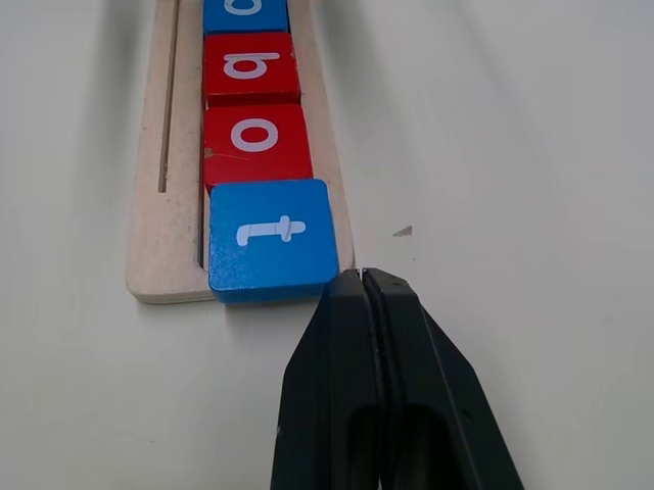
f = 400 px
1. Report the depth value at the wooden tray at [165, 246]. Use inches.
roughly 4.1in
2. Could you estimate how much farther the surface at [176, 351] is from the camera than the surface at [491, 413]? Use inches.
roughly 1.5in
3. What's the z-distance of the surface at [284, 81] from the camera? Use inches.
roughly 4.8in
